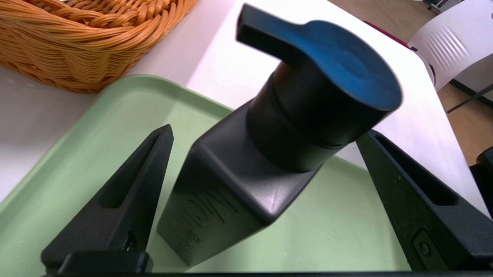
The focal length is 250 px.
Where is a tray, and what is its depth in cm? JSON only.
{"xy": [331, 235], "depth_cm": 19.5}
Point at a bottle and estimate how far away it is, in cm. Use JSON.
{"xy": [329, 93], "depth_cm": 5.4}
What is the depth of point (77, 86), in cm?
16.7
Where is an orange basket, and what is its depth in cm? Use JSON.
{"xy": [76, 41], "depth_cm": 10.1}
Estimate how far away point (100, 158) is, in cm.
15.7
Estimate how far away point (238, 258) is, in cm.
15.8
